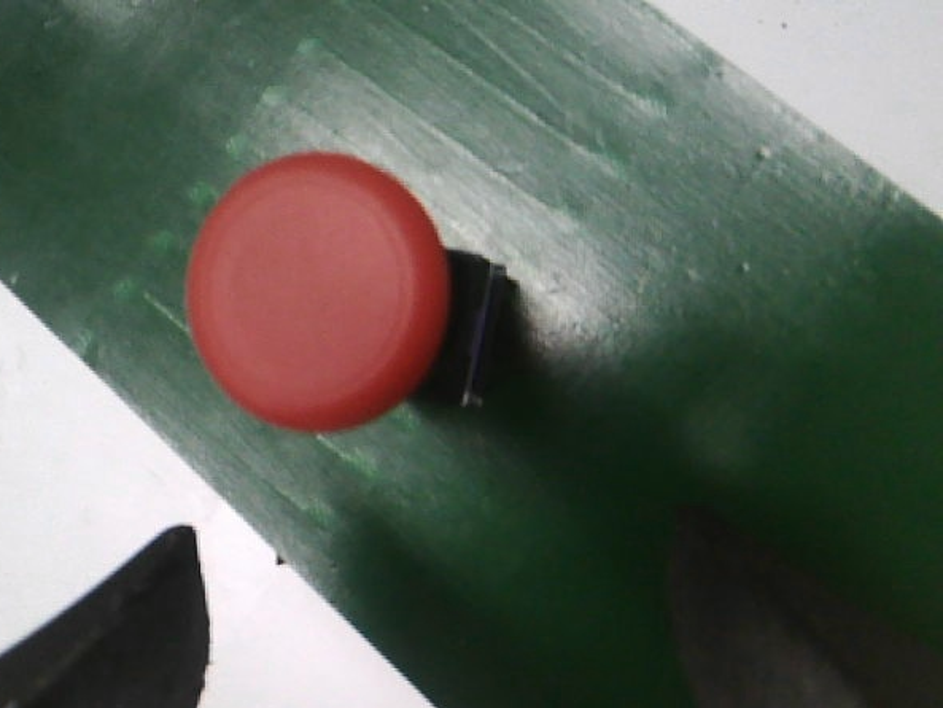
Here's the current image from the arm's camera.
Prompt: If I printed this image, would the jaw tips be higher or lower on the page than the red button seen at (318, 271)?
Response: Lower.

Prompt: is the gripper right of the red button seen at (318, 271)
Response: Yes.

